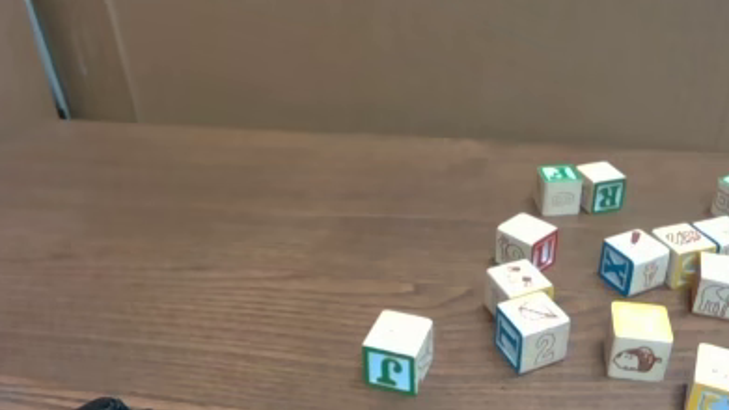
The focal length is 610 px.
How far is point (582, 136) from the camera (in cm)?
61.9
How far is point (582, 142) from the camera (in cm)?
62.2
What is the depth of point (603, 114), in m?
0.603
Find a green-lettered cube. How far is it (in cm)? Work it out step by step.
Location: (398, 349)
Endpoints: (388, 388), (406, 313)
Apparent span = √((406 − 388)² + (388 − 313)²) = 77 px
True span ≈ 4.0 cm
Distance = focal length × true span ÷ apparent span = 610 × 4.0 ÷ 77 = 31.7 cm
